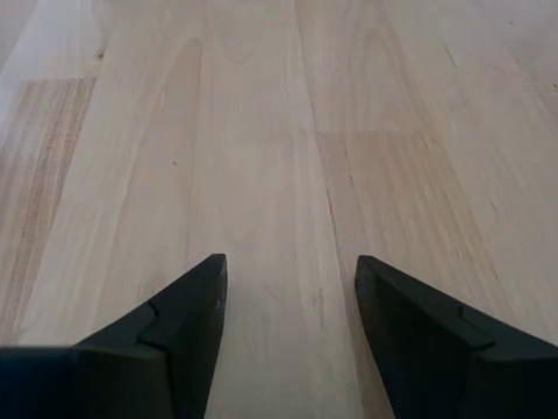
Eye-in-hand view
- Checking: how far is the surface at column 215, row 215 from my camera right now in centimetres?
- About 12.7 cm
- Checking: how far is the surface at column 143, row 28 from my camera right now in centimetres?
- About 18.7 cm
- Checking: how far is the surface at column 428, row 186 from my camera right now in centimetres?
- About 13.4 cm
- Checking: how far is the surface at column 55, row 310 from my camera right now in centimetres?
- About 10.8 cm
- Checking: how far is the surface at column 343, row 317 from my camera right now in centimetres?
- About 10.9 cm
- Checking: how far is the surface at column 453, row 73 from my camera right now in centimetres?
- About 16.8 cm
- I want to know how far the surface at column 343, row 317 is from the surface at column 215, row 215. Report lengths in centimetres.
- About 5.2 cm
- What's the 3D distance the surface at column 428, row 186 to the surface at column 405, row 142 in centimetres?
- About 2.1 cm
